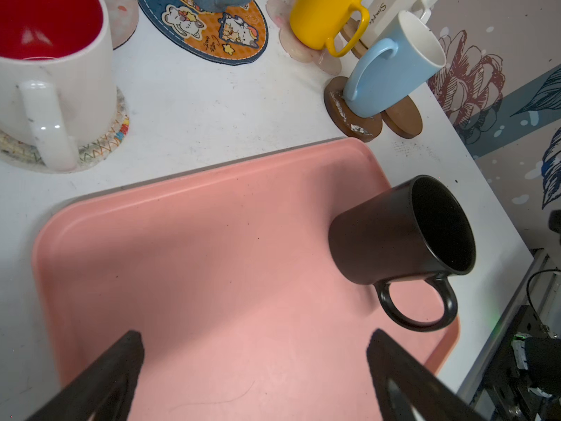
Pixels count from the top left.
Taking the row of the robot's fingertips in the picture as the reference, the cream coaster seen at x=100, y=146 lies above it.
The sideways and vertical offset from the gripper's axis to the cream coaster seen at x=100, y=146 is 12.7 cm to the left and 4.0 cm up.
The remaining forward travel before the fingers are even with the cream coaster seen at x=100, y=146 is 13.4 cm.
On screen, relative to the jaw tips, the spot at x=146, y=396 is lower.
